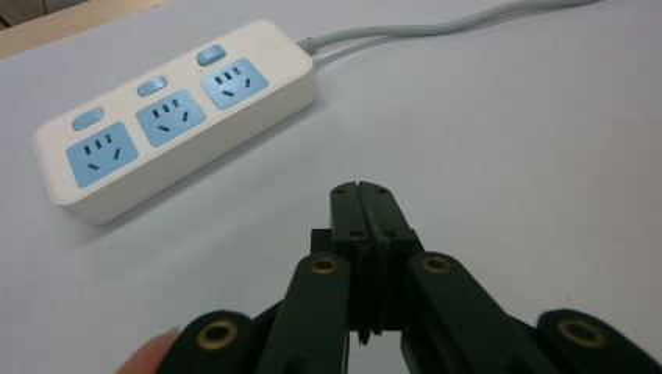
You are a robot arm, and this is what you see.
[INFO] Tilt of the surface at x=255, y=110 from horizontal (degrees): 87
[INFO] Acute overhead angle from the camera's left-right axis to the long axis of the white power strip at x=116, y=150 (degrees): 36
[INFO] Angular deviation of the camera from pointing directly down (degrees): 30
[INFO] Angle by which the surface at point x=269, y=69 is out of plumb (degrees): 89
